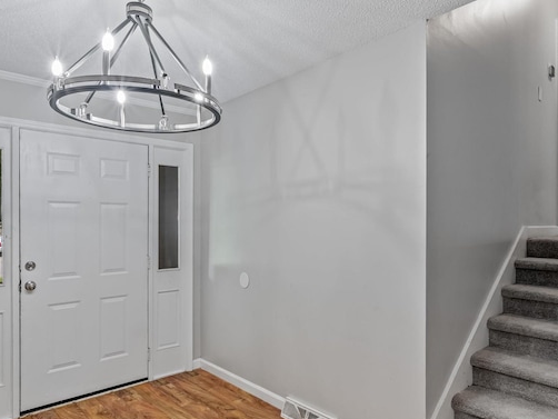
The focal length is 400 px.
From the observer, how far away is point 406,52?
2162 millimetres

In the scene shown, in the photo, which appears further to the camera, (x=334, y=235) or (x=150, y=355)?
(x=150, y=355)

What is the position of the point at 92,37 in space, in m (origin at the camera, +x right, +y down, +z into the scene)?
(-1.05, -0.97, 2.36)

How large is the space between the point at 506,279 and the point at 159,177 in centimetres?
292

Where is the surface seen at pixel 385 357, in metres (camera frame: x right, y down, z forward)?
(0.60, 0.84, 2.19)

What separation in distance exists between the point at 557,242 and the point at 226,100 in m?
2.86

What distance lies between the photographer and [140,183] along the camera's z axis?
3486mm

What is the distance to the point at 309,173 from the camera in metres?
2.72

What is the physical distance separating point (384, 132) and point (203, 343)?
103 inches

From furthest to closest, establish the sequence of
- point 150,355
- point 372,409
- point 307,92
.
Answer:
point 150,355 > point 307,92 > point 372,409

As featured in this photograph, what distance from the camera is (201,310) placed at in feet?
12.4

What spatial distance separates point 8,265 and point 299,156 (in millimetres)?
2176

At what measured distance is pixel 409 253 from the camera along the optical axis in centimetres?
209

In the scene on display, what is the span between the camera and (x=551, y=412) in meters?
1.96

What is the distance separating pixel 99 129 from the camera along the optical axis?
3265mm

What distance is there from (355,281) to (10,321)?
2419 millimetres

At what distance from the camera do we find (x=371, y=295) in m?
2.28

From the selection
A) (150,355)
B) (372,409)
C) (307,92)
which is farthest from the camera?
(150,355)

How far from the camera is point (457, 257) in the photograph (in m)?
2.26

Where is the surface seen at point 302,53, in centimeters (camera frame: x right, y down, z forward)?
(15, -98, 256)

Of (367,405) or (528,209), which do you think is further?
(528,209)

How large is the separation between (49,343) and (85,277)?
1.76 ft

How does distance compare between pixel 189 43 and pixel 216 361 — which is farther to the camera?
pixel 216 361
